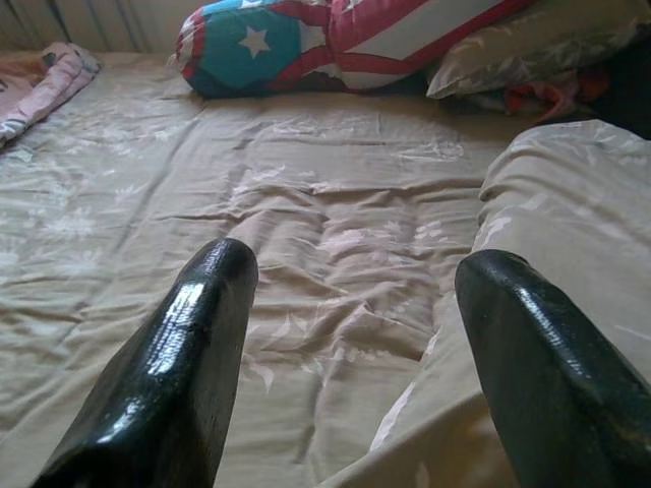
(1) Compute the depth of pixel <66, 113> in camera coordinates.
Solution: 96.0cm
(2) What depth would a depth sensor at the camera report for pixel <193, 93>?
Solution: 105.6cm
(3) From the camera's point of view, is pixel <209, 291> or pixel <53, 84> farther away?
Solution: Pixel <53, 84>
(4) What distance is pixel <370, 126> from the camera at?
Solution: 87.6cm
(5) Which of pixel <607, 148> and pixel <141, 184> is at the front, depth-wise?
Solution: Pixel <607, 148>
